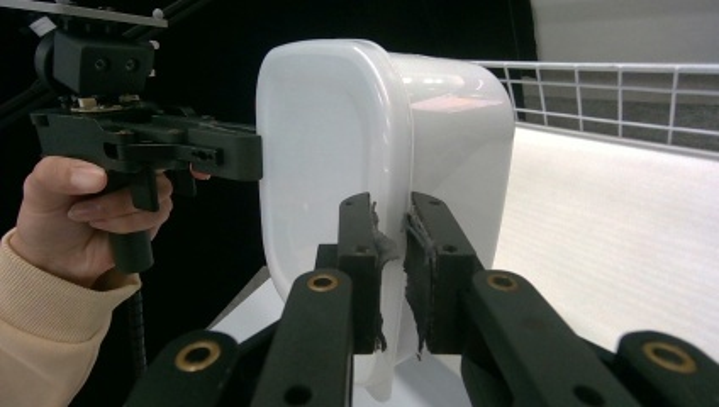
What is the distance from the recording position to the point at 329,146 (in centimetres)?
15.4

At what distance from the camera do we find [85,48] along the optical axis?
0.202 m

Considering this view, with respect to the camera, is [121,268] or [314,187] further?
[121,268]

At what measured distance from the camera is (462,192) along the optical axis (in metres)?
0.150

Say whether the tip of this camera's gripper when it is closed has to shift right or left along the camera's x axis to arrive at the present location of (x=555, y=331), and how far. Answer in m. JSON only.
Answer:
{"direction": "right", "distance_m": 0.021}

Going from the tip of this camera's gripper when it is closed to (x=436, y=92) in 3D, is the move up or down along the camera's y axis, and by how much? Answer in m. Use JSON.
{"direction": "up", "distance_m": 0.045}

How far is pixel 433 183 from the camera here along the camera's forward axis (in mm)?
133

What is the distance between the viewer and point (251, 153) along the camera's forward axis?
0.639ft

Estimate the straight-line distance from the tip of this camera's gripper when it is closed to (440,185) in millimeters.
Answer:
35

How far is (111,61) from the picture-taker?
0.717 ft

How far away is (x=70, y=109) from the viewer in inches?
8.18

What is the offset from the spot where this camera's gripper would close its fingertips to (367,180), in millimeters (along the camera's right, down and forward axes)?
(-6, -14, 10)

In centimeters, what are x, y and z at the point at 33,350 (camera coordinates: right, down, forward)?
(-23.8, 10.8, 26.8)

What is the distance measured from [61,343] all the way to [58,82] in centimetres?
19.9

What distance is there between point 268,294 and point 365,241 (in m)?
0.533

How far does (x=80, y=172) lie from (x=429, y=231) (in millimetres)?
206

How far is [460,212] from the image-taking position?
15.6cm

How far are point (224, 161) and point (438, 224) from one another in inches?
5.43

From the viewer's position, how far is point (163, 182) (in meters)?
0.255

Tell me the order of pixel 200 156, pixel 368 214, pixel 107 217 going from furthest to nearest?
pixel 107 217 > pixel 200 156 > pixel 368 214

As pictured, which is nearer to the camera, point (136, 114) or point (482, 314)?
point (482, 314)

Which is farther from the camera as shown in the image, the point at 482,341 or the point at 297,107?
the point at 297,107

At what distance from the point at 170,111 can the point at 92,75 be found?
0.152 ft

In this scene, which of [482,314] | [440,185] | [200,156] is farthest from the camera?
[200,156]

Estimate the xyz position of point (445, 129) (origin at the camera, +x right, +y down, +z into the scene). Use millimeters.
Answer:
(30, -25, 128)

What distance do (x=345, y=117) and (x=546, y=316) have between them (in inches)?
3.84

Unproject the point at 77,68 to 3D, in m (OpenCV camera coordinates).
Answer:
(-0.157, -0.075, 0.204)
